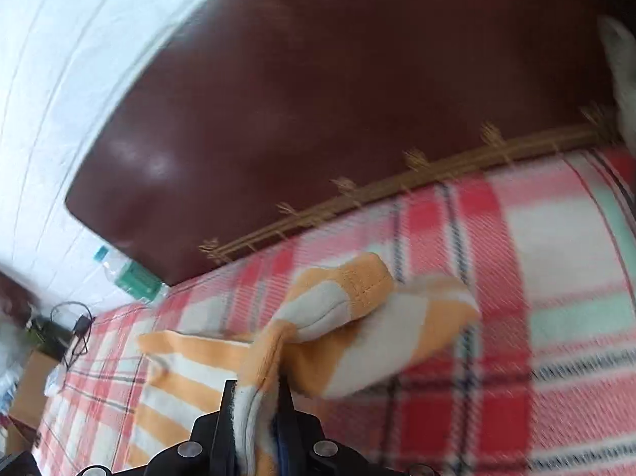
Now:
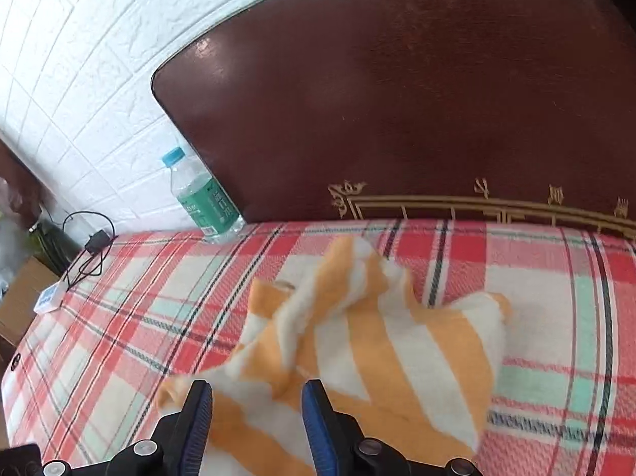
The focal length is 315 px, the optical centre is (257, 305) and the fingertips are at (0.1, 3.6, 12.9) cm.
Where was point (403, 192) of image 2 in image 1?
[245, 233]
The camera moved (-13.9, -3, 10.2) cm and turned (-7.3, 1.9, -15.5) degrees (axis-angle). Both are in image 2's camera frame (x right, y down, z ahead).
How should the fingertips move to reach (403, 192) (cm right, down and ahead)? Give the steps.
Match in image 1: (245, 233)
Lens distortion: too large to triangulate
Depth ≈ 26.8 cm
Right of the camera ≈ 14.2 cm
Down from the camera ≈ -11.1 cm
From the fingertips = (right, down, depth) - fingertips = (14.2, -11.1, 26.8) - (0.1, 3.6, 12.9) = (14.1, -14.7, 13.9) cm
Would the fingertips close on that exact spot? no
